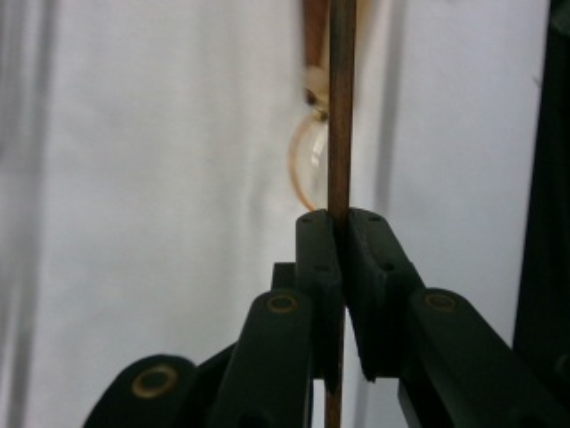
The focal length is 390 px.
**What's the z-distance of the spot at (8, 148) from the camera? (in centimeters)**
The depth is 18.3 cm.

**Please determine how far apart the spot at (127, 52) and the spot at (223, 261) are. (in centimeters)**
Close to 10.5 cm.

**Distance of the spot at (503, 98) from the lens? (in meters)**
0.166 m or so.

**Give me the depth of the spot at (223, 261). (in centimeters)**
17.6 cm, roughly.

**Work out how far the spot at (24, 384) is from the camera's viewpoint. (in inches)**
7.2 in.

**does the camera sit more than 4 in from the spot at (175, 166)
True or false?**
True

